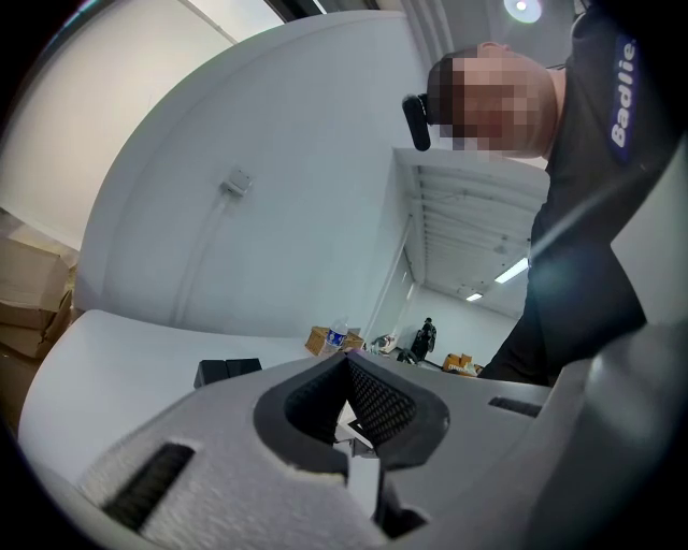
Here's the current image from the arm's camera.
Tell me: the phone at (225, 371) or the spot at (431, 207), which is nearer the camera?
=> The phone at (225, 371).
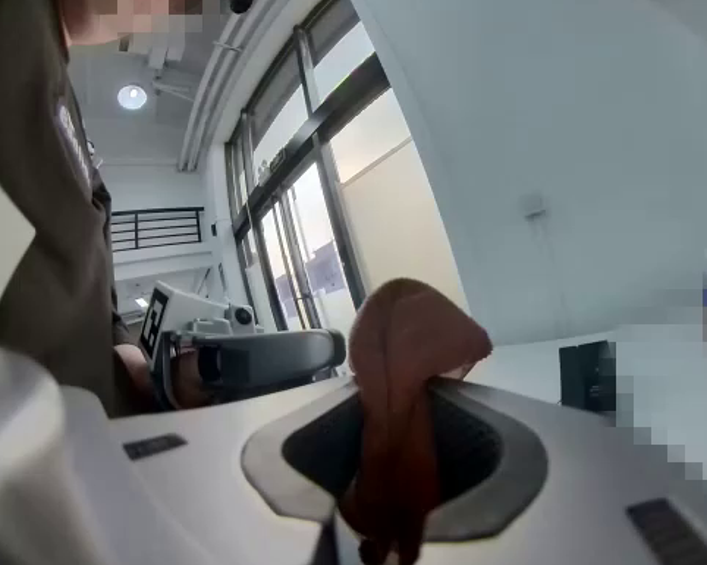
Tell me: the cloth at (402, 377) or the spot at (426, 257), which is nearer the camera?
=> The cloth at (402, 377).
